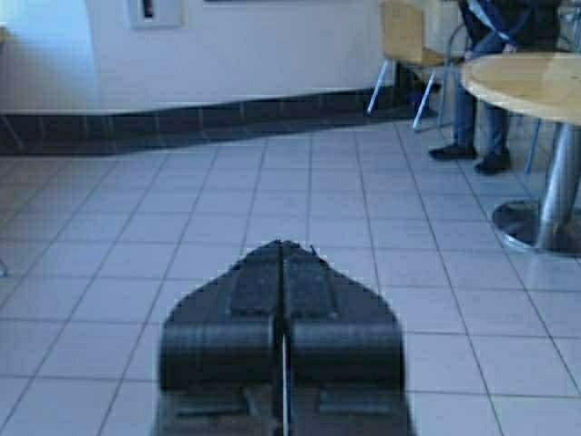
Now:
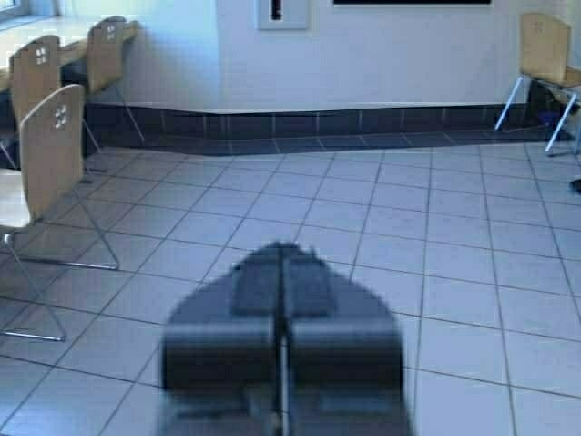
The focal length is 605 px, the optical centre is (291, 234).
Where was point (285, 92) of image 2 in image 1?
[164, 89]
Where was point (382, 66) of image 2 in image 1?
[255, 58]
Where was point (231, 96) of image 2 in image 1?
[110, 96]
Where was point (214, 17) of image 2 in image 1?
[83, 19]
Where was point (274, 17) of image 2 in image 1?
[146, 16]
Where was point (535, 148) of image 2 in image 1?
[403, 125]
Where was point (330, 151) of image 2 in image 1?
[214, 143]
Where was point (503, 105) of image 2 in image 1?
[372, 89]
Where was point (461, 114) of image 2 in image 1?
[335, 99]
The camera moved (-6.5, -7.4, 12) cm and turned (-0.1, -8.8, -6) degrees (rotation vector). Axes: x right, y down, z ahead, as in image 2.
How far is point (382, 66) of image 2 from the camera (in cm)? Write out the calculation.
Match in image 1: (255, 58)
Lens distortion: small
Without the rotation = (255, 58) rotated by (0.1, 8.8, 6) degrees = (367, 58)
Parallax in x = 367 - 382 = -15 px
Pixels from centre = 367 - 291 = 76 px
Depth = (focal length * move right - pixels from centre * move ahead) / parallax = (605 * (-6.5) - 76 * 12) / (-15) = (-3932.5 - 912) / (-15) = -4844.5 / (-15) = 323.0 cm
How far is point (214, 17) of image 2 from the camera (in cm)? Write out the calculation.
Match in image 1: (83, 19)
Lens distortion: small
Without the rotation = (83, 19) rotated by (0.1, 8.8, 6) degrees = (205, 11)
Parallax in x = 205 - 214 = -9 px, too small to triangulate
Depth ≈ 297.9 cm
